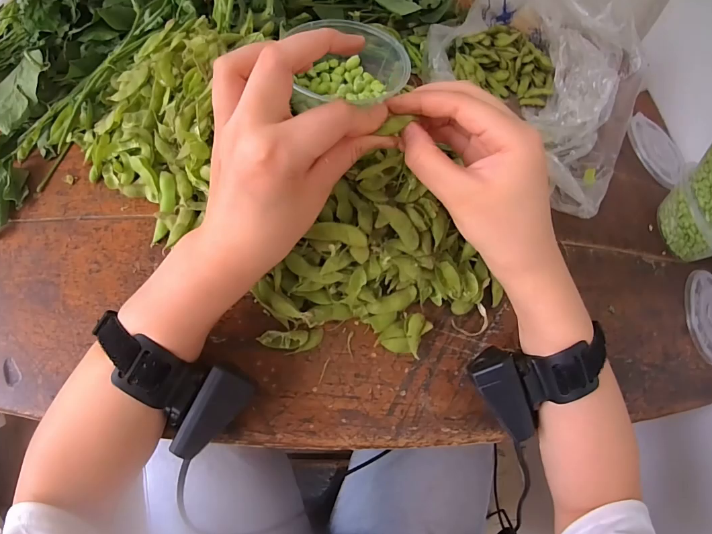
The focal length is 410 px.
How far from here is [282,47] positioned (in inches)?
6.79

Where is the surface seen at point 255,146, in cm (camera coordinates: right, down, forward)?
(-4.6, -5.8, 18.7)

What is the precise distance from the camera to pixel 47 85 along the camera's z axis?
325 mm

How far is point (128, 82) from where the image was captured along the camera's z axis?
0.309 meters

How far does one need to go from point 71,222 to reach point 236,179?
0.215m

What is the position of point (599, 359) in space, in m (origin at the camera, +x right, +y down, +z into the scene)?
(0.167, 0.057, 0.238)

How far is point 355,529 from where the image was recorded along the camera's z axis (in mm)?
435

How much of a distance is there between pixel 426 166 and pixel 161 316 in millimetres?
173

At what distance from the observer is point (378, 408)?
28.8 cm

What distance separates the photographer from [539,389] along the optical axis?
0.858 feet

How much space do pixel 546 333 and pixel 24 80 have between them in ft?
1.730

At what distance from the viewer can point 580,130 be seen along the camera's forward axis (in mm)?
394

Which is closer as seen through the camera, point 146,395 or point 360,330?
point 146,395

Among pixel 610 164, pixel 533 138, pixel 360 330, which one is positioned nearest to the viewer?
pixel 533 138

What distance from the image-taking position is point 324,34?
0.583ft

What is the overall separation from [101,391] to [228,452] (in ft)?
0.944

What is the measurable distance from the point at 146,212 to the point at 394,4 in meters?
0.329

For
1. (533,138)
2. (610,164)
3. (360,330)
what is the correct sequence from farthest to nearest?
1. (610,164)
2. (360,330)
3. (533,138)

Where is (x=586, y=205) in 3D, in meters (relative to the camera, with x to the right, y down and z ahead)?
(0.219, -0.062, 0.344)

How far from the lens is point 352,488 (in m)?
0.481

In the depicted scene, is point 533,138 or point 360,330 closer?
point 533,138

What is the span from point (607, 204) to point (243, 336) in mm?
410

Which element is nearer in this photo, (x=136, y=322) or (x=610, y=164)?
(x=136, y=322)
